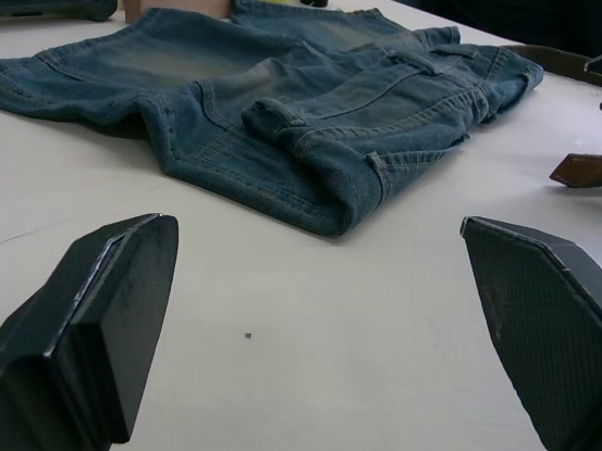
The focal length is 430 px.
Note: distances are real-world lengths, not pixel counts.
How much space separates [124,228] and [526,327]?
0.075 metres

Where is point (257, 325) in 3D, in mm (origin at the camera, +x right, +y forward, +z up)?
(-19, 184, -43)

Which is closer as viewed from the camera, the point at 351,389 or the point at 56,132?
the point at 351,389

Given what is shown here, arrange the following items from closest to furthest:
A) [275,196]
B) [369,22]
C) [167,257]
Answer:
[167,257]
[275,196]
[369,22]

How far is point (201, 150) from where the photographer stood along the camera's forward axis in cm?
28.0

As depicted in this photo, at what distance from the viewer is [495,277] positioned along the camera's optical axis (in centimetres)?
8.8

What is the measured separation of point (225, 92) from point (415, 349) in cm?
25.5

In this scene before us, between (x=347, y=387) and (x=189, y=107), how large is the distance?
8.80 inches

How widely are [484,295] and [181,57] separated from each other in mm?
419

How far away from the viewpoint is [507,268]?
0.083 metres

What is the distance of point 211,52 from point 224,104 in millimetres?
158

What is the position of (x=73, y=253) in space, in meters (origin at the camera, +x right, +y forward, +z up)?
(-0.038, 0.069, -0.005)

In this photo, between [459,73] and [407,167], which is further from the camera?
[459,73]

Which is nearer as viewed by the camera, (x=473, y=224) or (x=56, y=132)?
(x=473, y=224)

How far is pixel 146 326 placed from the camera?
0.076 metres

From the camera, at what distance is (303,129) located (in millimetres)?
287

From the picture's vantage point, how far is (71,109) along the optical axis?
0.294 meters

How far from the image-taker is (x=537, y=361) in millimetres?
74

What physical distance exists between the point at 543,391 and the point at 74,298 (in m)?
0.076

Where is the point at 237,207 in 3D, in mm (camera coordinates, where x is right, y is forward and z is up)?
(-38, 255, 11)

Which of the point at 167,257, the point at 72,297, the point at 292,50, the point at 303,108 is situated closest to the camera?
the point at 72,297

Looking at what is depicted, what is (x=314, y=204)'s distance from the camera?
0.252 m

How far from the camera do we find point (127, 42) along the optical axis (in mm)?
435
